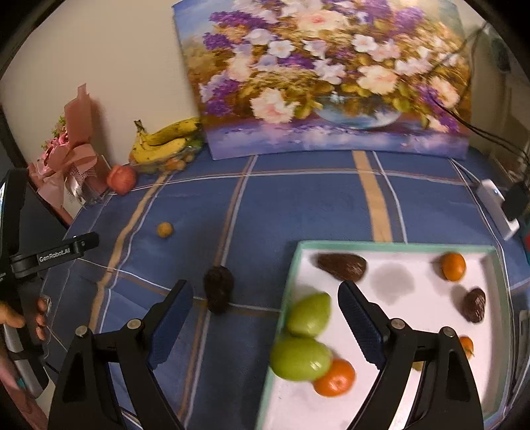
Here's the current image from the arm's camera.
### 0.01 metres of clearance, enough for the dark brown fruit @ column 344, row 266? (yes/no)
No.

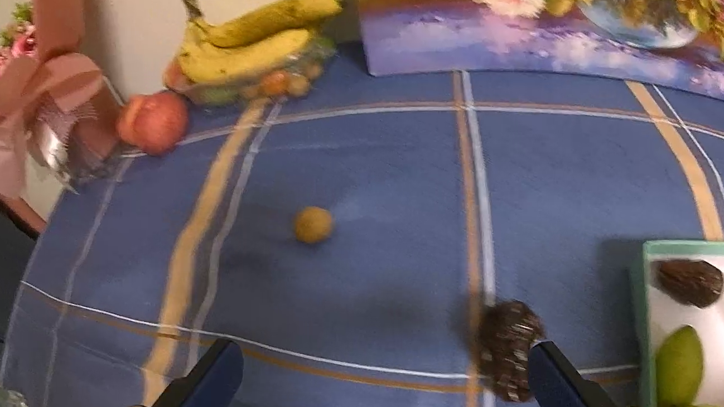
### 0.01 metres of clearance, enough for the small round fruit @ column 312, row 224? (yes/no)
No.

